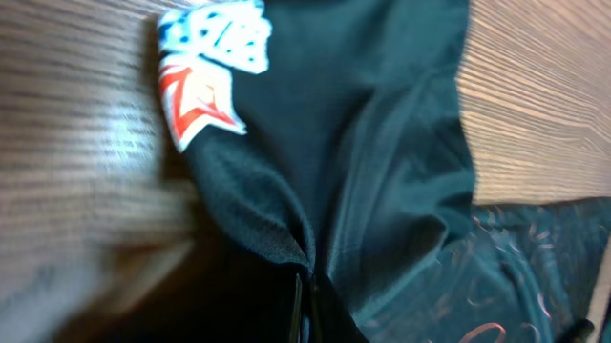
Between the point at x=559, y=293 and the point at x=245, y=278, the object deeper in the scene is the point at x=559, y=293.
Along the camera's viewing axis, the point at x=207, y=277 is 0.13 metres out.
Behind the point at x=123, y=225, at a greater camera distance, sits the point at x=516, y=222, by 0.16 metres.
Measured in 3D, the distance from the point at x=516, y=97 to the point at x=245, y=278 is 0.24 metres.
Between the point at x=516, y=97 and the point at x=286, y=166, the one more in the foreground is the point at x=286, y=166.
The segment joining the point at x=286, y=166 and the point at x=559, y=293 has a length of 0.40 metres.
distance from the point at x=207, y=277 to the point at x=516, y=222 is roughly 0.26 metres
